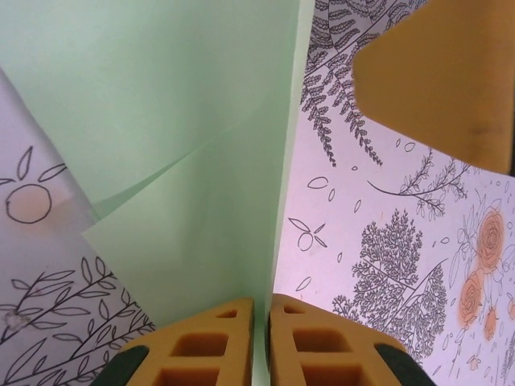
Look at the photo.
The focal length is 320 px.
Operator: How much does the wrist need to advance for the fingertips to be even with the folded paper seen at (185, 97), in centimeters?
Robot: Around 1.6 centimeters forward.
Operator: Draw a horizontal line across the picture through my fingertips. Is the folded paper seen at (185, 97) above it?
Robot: Yes.
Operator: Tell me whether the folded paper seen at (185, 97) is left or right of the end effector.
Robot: Left.
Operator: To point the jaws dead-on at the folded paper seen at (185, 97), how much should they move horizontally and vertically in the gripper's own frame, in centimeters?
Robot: It's 2.0 centimeters left and 5.9 centimeters up in the gripper's frame.
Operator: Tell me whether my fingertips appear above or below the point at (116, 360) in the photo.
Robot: The fingertips appear above the point at (116, 360) in the photo.
